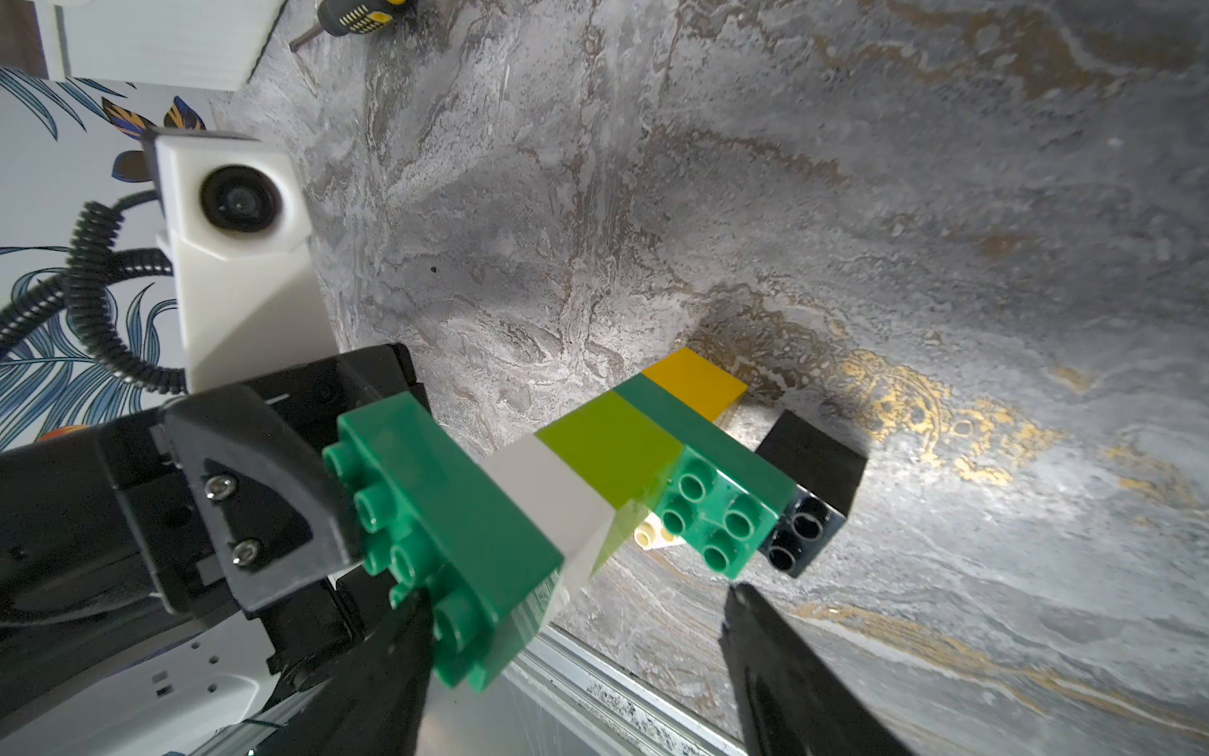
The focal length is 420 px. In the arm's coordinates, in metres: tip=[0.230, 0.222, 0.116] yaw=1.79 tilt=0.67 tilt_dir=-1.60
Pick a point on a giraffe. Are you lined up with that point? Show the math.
Giraffe: at (615, 445)
Going straight down, the gripper lands at: (687, 500)
Gap right in the picture: about -0.016 m
Gap up in the picture: about 0.020 m
Picture right, in the arm's axes = (cos(yaw), sin(yaw)) = (cos(1.79), sin(1.79)) = (-0.217, 0.976)
Picture up, in the arm's axes = (-sin(yaw), cos(yaw)) = (-0.976, -0.217)
Move = gap right * picture right + gap up * picture up = -0.016 * (-0.217, 0.976) + 0.020 * (-0.976, -0.217) = (-0.016, -0.020) m
Goal = tip + move = (0.230, 0.222) + (-0.016, -0.020) = (0.214, 0.202) m
Distance to move = sqrt((-0.016)^2 + (-0.020)^2) = 0.026 m
Lined up (within 0.02 m)? 0.026 >= 0.02, so no
